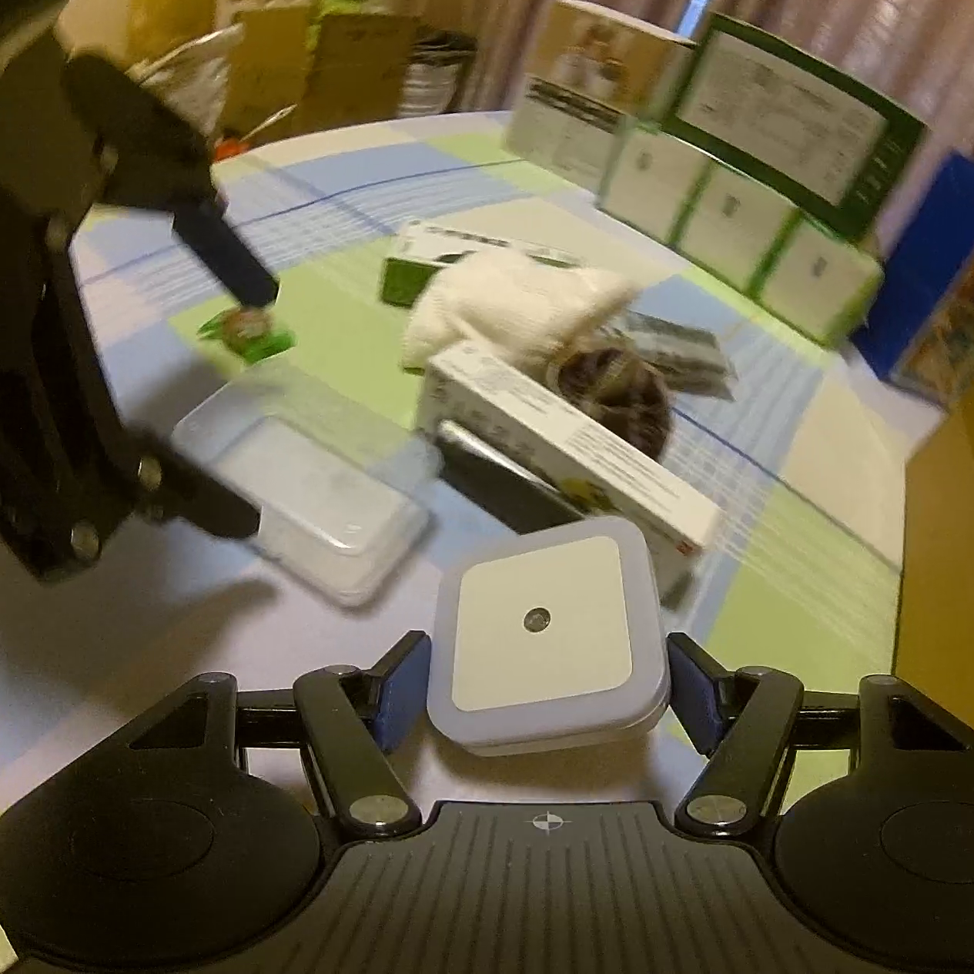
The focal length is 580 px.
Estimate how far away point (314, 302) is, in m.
0.275
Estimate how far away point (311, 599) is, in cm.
17.3
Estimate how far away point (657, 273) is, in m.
0.426
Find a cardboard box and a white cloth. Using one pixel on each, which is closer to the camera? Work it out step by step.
Cardboard box: pixel (473, 388), depth ≈ 20.8 cm
White cloth: pixel (529, 308), depth ≈ 24.0 cm
Depths: 20.8 < 24.0
Closer: cardboard box
